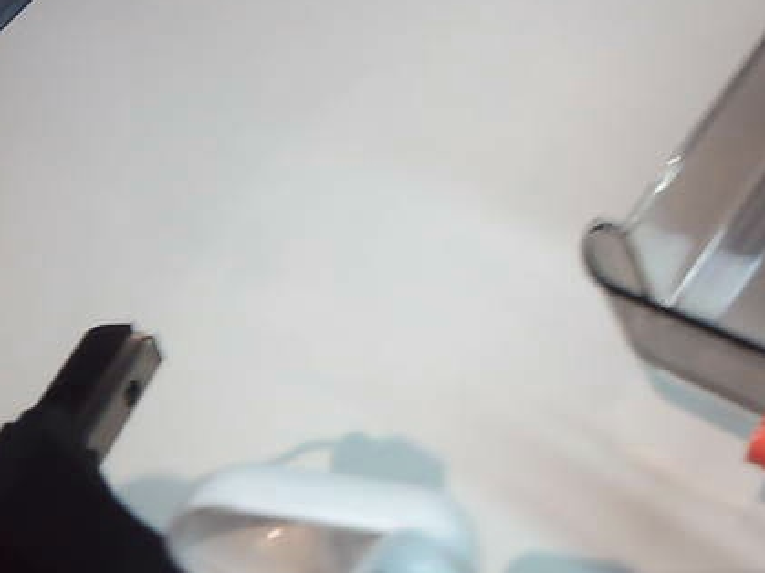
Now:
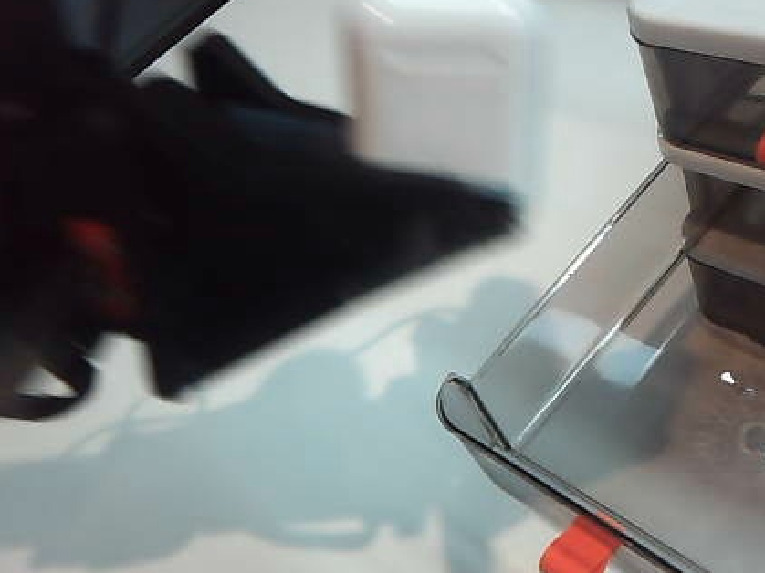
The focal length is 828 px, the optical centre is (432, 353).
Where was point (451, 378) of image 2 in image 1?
[594, 226]
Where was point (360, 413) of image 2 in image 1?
[426, 298]
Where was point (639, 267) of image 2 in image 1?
out of view
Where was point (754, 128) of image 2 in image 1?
out of view
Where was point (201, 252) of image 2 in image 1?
moved
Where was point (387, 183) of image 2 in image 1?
moved
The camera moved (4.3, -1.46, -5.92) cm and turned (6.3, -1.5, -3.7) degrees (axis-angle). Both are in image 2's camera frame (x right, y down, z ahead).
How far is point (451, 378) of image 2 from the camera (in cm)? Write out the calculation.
Same point in image 1: (594, 226)
Lens distortion: small
Without the rotation = (594, 226) rotated by (-6.3, 1.5, 3.7) degrees = (620, 329)
Shift in x = 620 - 451 = 169 px
Pixels from centre = 620 - 432 = 188 px
Depth = (focal length * move right - pixels from centre * move ahead) / shift = (828 * 4.3 - 188 * (-5.92)) / 169 = (3560.4 - (-1112.96)) / 169 = 4673.36 / 169 = 27.7 cm
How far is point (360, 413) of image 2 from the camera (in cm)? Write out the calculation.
Same point in image 1: (426, 298)
Lens distortion: small
Without the rotation = (426, 298) rotated by (-6.3, 1.5, 3.7) degrees = (448, 390)
Shift in x = 448 - 360 = 88 px
Pixels from centre = 448 - 432 = 16 px
Depth = (focal length * move right - pixels from centre * move ahead) / shift = (828 * 4.3 - 16 * (-5.92)) / 88 = (3560.4 - (-94.72)) / 88 = 3655.12 / 88 = 41.5 cm
